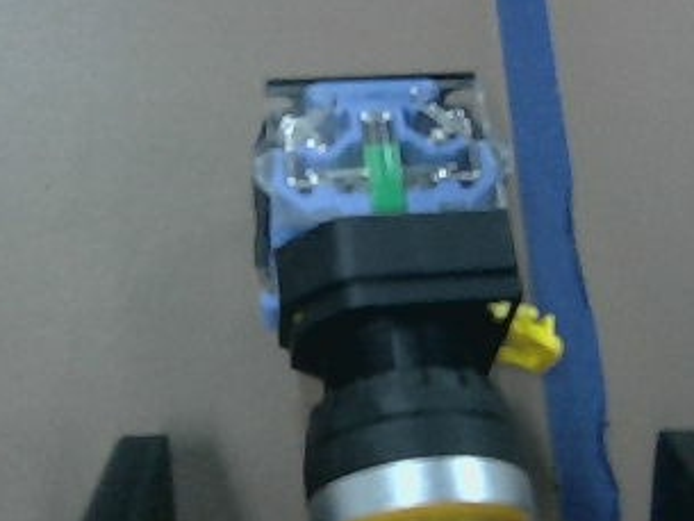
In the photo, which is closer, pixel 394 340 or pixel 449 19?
pixel 394 340

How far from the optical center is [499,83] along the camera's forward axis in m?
0.20

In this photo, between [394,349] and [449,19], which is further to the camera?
[449,19]

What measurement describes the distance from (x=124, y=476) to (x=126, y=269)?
1.71 inches

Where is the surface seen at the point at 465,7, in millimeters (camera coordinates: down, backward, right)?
(-48, -202, 23)

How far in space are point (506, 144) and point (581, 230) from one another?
2.1 centimetres

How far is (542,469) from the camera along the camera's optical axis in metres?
0.16

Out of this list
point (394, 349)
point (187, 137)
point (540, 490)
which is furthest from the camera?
point (187, 137)

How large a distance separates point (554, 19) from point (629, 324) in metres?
0.06

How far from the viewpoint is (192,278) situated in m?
0.17

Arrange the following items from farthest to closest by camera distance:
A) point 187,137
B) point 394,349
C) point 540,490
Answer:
point 187,137 > point 540,490 > point 394,349

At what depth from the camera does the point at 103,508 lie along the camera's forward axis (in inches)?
5.16

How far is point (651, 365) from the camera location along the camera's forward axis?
0.17 metres

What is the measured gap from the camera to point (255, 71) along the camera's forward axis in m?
0.19

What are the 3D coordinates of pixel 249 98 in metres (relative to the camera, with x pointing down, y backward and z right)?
(-0.029, -0.189, -0.017)

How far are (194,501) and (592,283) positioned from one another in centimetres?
7.3

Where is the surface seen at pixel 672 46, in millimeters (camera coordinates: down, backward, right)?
(-41, -201, 62)

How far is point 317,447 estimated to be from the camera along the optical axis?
0.14m

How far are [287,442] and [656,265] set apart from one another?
0.07 m

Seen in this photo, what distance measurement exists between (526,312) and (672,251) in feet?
0.14

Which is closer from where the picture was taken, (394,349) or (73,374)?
(394,349)

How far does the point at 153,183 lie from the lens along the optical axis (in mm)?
180

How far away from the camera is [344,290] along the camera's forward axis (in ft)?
0.46
